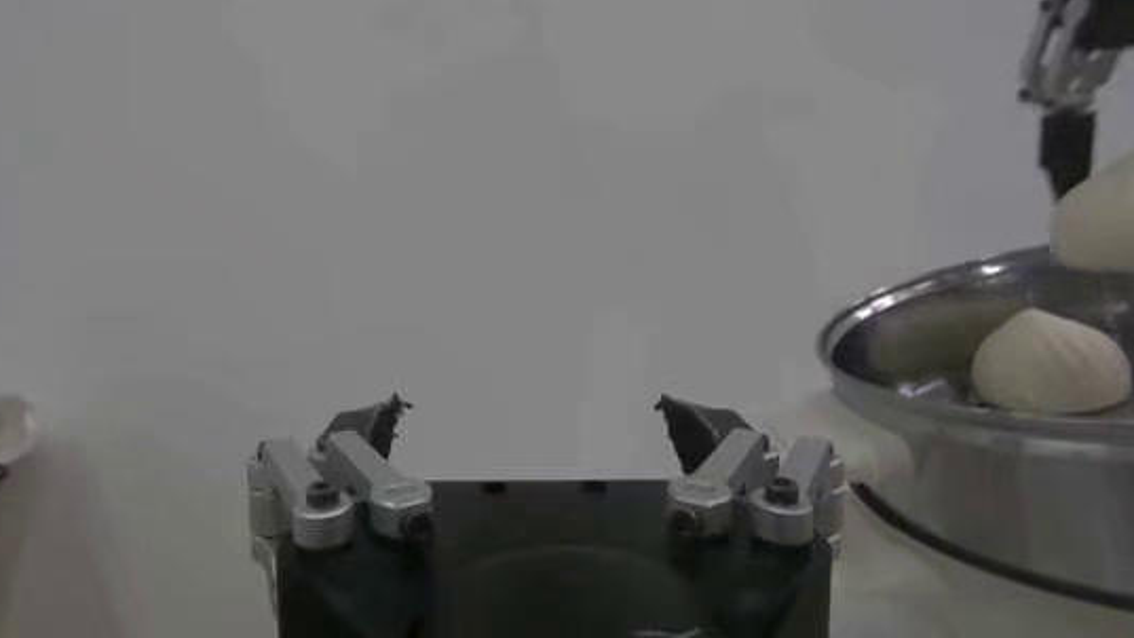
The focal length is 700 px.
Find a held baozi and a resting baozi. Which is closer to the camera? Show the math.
Held baozi: pixel (1116, 208), depth ≈ 29.5 cm
Resting baozi: pixel (1052, 362), depth ≈ 39.6 cm
Depths: 29.5 < 39.6
Answer: held baozi
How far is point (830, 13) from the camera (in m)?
0.619
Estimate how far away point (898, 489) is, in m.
0.317
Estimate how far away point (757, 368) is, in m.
0.659
